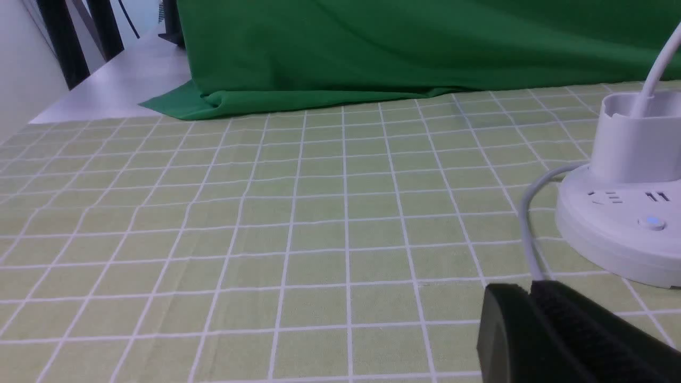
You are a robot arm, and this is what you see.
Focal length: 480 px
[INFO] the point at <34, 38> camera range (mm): 2093
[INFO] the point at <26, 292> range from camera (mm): 363
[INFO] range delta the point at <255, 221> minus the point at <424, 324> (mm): 112
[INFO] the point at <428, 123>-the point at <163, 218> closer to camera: point at <163, 218>
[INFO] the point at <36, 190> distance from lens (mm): 496
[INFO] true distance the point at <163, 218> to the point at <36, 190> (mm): 166
